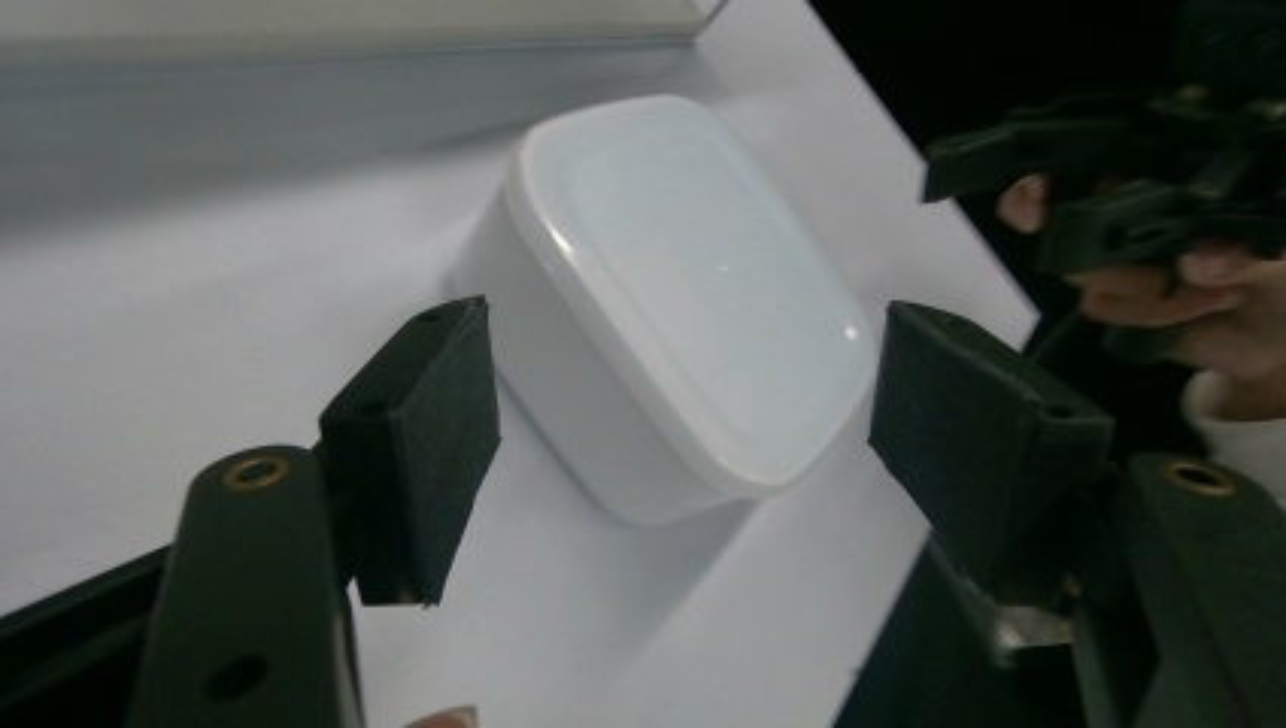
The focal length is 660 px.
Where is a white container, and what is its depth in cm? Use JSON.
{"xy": [683, 347], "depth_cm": 17.6}
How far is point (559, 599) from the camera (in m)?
0.194
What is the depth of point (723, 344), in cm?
18.7
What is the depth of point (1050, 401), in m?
0.076
